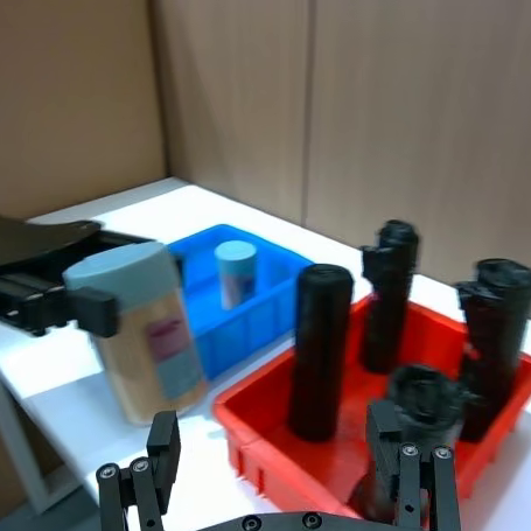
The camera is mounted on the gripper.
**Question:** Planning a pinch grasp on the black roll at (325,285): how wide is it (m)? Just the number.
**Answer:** 0.037

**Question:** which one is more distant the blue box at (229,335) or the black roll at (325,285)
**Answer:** blue box

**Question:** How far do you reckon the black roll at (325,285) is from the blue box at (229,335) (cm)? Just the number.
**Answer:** 16.5

